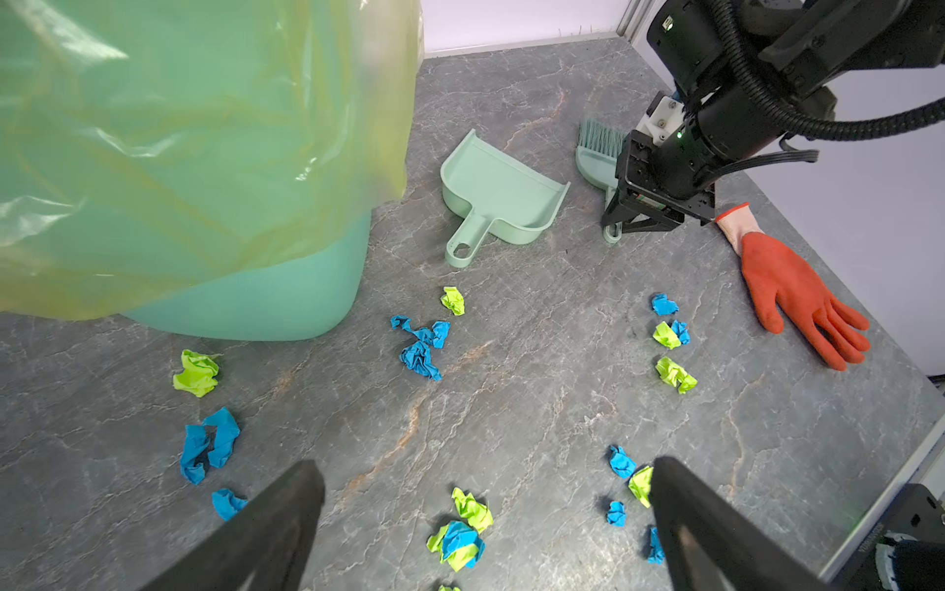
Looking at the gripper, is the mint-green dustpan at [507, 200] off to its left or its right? right
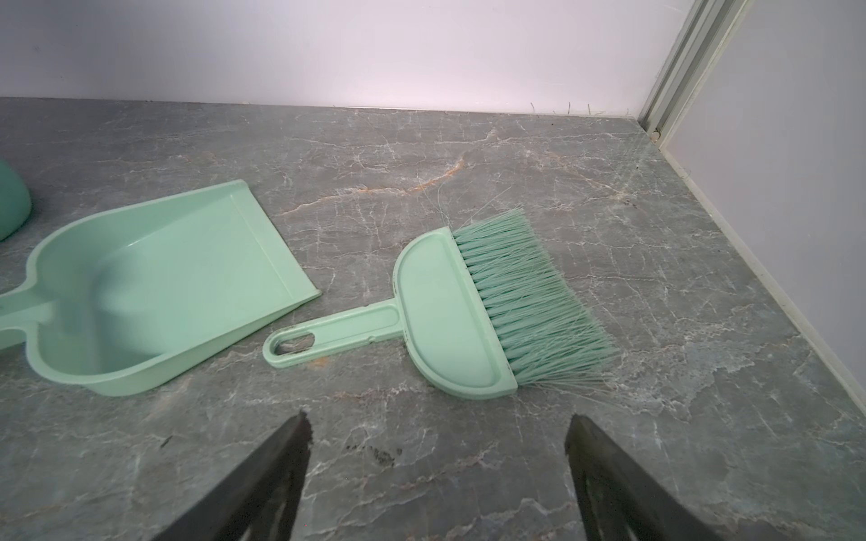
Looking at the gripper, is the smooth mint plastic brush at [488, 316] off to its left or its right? right
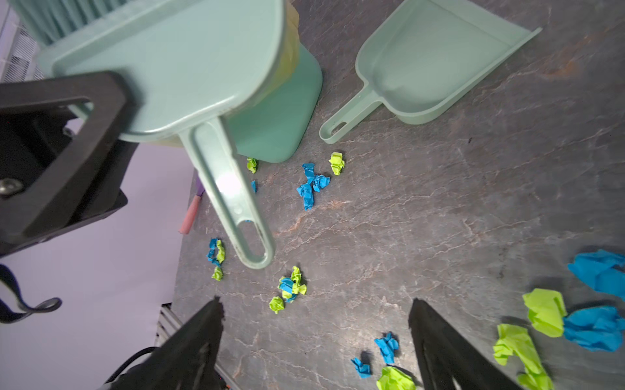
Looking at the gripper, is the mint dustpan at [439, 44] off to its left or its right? right
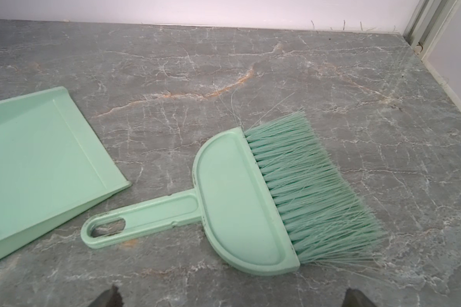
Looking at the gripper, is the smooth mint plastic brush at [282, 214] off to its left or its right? right
